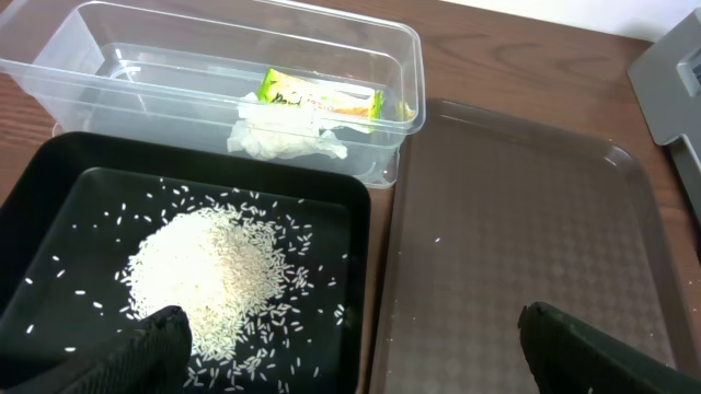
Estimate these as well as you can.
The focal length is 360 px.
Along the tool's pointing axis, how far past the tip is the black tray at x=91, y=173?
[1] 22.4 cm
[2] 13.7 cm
1
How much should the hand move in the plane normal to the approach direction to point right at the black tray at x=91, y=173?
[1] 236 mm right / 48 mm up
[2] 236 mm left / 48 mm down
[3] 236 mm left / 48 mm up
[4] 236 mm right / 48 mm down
2
